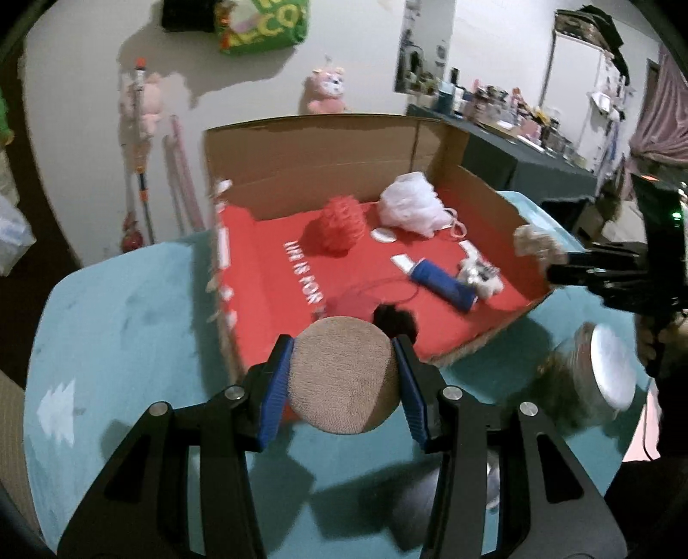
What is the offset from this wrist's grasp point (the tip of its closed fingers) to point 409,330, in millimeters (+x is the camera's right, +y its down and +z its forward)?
(55, 10, 78)

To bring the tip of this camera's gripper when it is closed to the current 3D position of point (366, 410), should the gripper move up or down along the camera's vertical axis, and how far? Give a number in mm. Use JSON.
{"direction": "down", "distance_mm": 19}

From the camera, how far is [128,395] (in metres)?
0.165

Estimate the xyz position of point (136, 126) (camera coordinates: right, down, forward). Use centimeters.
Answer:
(-74.9, -54.2, 63.8)

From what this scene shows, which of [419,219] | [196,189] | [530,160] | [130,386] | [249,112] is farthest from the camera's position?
[196,189]

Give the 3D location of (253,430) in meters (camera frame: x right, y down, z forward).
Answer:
(-0.026, 0.045, 0.064)

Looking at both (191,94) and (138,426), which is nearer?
(138,426)

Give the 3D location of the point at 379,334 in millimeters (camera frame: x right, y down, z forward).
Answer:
(16, 26, 114)

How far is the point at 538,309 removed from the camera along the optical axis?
277mm

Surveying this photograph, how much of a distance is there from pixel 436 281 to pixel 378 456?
0.184 meters

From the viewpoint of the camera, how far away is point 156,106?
638mm

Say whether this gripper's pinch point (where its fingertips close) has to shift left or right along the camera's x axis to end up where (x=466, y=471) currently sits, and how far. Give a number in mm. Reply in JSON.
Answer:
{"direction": "right", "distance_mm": 30}

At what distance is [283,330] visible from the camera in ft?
0.746

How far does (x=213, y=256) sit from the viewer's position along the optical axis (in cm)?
19.9

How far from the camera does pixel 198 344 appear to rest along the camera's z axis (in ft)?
0.709

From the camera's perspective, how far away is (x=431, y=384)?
0.082 meters

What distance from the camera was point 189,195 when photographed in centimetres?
102.0

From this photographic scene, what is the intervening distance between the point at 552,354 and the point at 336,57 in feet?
3.897

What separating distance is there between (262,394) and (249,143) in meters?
0.275

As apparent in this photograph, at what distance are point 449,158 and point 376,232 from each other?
190 millimetres

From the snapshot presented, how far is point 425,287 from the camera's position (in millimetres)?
280

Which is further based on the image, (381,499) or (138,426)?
(381,499)

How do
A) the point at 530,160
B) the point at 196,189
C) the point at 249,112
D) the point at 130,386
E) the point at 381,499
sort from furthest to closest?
the point at 196,189
the point at 249,112
the point at 530,160
the point at 130,386
the point at 381,499

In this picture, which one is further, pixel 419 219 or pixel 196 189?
pixel 196 189

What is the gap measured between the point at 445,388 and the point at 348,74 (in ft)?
3.985

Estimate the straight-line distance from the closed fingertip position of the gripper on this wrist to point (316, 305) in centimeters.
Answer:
12.6

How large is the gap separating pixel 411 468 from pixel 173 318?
0.258 metres
